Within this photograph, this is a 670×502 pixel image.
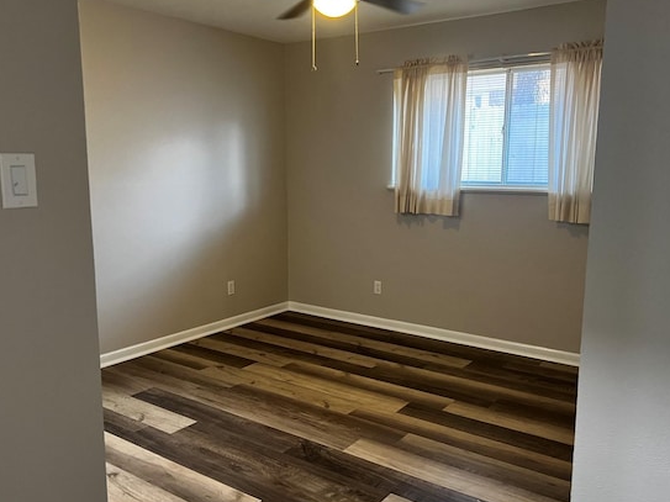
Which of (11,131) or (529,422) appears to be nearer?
(11,131)

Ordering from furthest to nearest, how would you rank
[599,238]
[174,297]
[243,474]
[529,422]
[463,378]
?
1. [174,297]
2. [463,378]
3. [529,422]
4. [243,474]
5. [599,238]

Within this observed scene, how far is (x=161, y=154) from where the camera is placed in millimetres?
4134

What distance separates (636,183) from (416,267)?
11.3ft

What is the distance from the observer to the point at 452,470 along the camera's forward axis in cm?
254

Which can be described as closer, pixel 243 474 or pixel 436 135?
pixel 243 474

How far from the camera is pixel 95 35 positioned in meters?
3.64

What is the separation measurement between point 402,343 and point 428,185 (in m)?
1.24

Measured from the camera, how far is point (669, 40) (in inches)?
43.3

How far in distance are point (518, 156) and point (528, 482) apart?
7.75 feet

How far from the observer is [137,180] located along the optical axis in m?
4.00

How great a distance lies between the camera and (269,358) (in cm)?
406

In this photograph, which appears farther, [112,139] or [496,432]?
[112,139]

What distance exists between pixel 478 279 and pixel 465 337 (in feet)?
1.56

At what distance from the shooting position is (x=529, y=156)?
13.1 ft

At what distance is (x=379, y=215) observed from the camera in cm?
472

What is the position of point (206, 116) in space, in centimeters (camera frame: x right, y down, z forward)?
(-100, -105, 445)

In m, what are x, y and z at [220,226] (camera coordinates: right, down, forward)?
(-0.95, -0.20, 4.68)

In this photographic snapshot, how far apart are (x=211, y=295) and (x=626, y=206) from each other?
3880mm

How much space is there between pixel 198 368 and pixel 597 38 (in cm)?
337

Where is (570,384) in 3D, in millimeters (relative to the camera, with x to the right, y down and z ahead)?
(1491, 844, 3588)

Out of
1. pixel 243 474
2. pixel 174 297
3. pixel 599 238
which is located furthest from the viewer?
pixel 174 297

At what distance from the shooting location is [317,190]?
507cm
